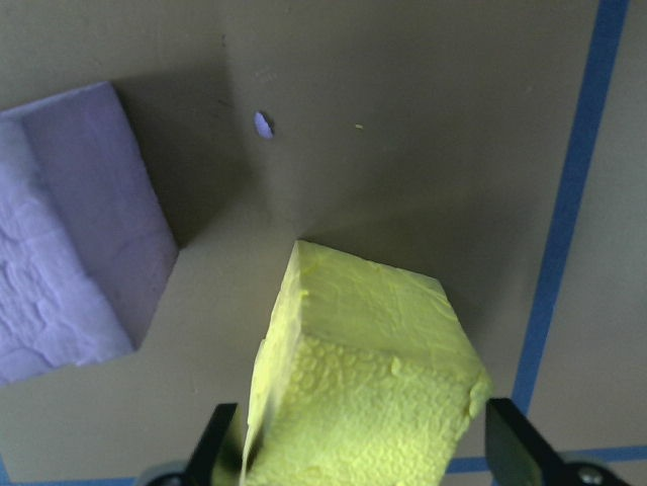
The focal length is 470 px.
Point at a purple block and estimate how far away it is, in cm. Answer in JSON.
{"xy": [88, 250], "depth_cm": 11.0}
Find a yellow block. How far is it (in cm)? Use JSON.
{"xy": [371, 382], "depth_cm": 12.4}
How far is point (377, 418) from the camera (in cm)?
12.9
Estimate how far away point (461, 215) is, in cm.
17.5
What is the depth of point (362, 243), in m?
0.18
